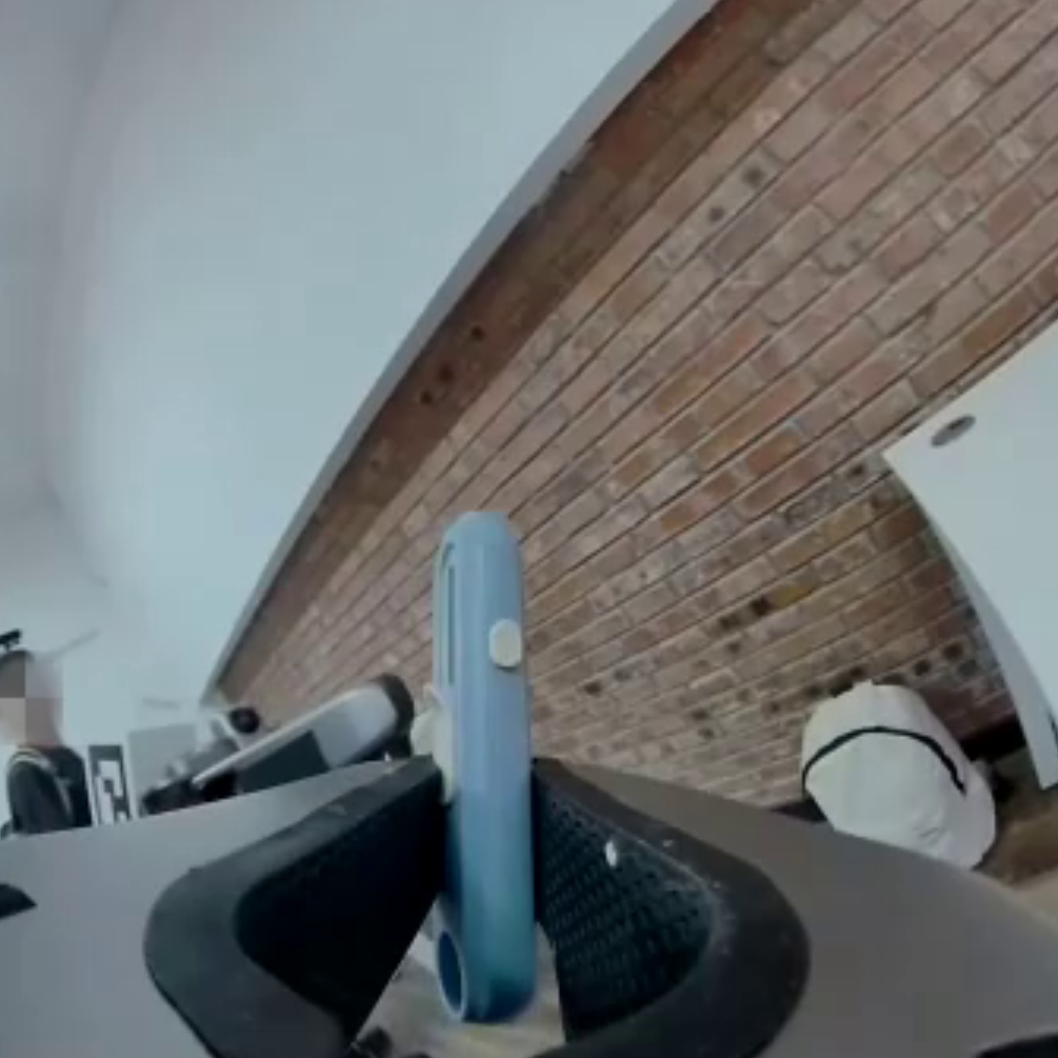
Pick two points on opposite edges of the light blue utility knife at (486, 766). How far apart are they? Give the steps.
Physical size ~ 2.1 cm
Edges: (437, 768), (532, 766)
Size in pixels = sqrt((532 - 437)**2 + (768 - 766)**2) = 95 px
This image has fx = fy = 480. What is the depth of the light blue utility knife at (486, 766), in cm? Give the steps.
Depth = focal length * physical size / size in pixels = 480 * 2.1 / 95 = 10.6 cm
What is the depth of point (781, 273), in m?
0.598
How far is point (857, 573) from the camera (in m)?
0.701
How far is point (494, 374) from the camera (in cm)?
91.4
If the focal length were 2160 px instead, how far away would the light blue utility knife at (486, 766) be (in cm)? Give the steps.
Depth = focal length * physical size / size in pixels = 2160 * 2.1 / 95 = 47.7 cm
